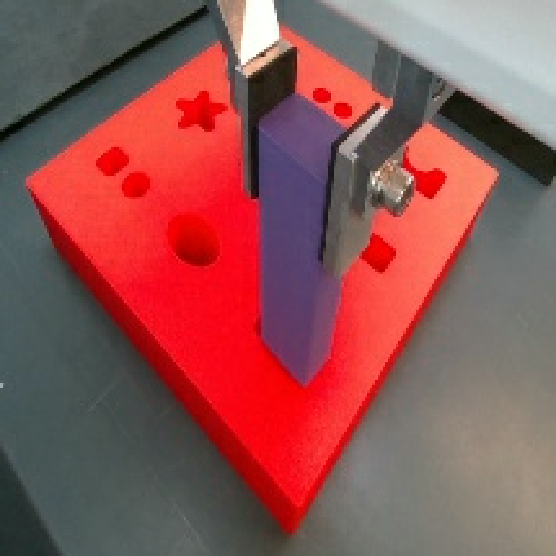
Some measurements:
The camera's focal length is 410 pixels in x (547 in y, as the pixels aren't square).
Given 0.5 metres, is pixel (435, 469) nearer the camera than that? Yes
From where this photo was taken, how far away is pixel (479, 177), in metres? 0.286 metres
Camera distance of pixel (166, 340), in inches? 8.4 inches
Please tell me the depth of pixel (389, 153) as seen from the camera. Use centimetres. 10.8 centimetres
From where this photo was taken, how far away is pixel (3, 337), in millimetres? 264 millimetres
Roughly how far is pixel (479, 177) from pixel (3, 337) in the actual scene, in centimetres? 33.4 centimetres
